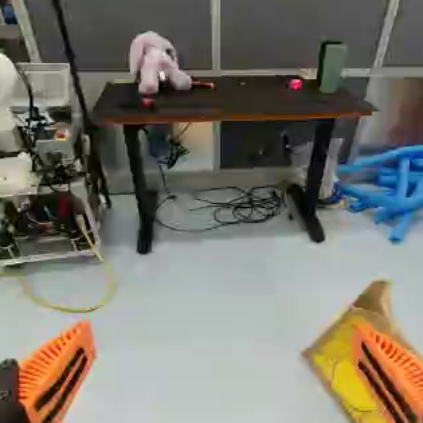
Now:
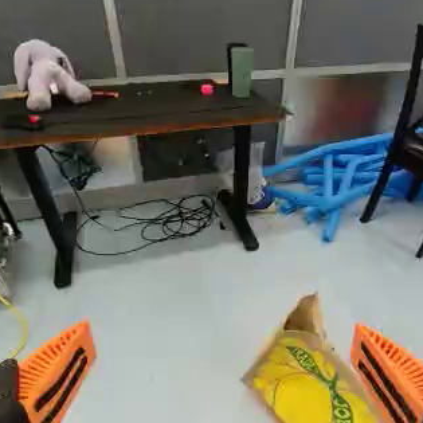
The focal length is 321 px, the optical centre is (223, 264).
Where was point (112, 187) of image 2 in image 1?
[191, 171]
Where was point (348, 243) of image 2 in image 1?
[417, 247]
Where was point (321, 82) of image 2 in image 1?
[407, 84]
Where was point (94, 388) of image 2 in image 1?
[168, 341]
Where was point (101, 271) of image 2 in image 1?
[177, 245]
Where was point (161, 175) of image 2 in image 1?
[237, 164]
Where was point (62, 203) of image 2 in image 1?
[148, 181]
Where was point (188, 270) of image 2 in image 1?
[256, 253]
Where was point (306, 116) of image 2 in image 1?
[388, 117]
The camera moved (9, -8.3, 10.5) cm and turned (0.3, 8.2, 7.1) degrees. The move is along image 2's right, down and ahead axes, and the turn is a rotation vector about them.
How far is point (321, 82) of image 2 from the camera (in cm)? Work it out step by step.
In image 1: (407, 84)
Lens distortion: small
Corrected for the turn = (407, 84) rotated by (-0.3, -8.2, -7.1) degrees = (329, 80)
Parallax in x = 329 − 321 = 8 px, too small to triangulate
Depth ≈ 184.3 cm
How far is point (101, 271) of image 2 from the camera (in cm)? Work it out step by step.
In image 1: (177, 245)
Lens distortion: small
Corrected for the turn = (177, 245) rotated by (-0.3, -8.2, -7.1) degrees = (127, 255)
Parallax in x = 127 − 101 = 26 px
Pixels from centre = 127 − 223 = -96 px
Depth = (focal length × move right − pixels from centre × move ahead) / parallax = (321 × 9 − (-96) × 10.5) / 26 = (2889 − (-1008)) / 26 = 3897 / 26 = 149.9 cm
